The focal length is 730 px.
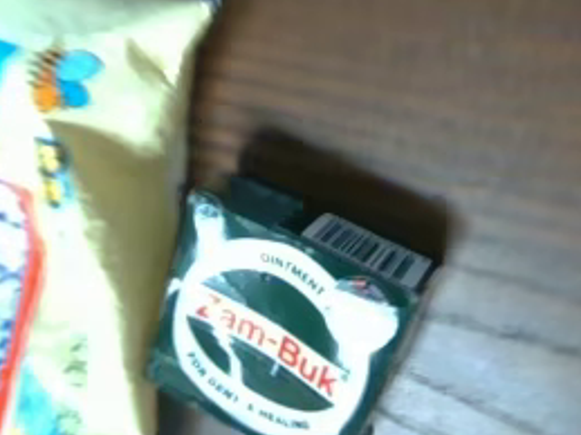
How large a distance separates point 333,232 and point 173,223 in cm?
4.6

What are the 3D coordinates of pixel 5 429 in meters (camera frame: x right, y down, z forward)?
(-0.084, 0.062, 0.221)

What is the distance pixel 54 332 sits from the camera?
0.683 feet

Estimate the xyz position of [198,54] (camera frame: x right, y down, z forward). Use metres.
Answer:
(-0.026, -0.046, 0.203)

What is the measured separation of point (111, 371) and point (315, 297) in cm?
6.5

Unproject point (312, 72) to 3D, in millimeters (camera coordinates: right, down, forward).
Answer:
(6, -38, 190)

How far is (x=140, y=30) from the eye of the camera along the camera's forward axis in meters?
0.165

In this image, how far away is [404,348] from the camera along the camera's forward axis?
0.661ft

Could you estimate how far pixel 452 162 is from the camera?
0.181 metres

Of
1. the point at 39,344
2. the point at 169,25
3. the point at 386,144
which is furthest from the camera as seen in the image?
the point at 39,344

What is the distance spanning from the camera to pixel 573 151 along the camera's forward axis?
0.168 metres

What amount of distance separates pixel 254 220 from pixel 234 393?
49 mm

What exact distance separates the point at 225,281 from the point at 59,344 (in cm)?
5.4

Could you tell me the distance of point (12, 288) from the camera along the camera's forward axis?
0.709 ft

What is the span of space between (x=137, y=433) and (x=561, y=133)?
0.141 meters

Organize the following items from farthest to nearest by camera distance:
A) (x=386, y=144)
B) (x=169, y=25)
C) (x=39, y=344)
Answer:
(x=39, y=344)
(x=386, y=144)
(x=169, y=25)

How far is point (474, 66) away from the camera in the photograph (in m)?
0.172

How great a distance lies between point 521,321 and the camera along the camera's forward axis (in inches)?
7.31

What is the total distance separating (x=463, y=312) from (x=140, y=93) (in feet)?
0.326

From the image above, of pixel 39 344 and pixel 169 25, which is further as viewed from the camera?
pixel 39 344

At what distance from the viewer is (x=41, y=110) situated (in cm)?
17.0

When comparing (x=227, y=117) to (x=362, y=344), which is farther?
(x=227, y=117)

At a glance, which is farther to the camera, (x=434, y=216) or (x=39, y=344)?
(x=39, y=344)
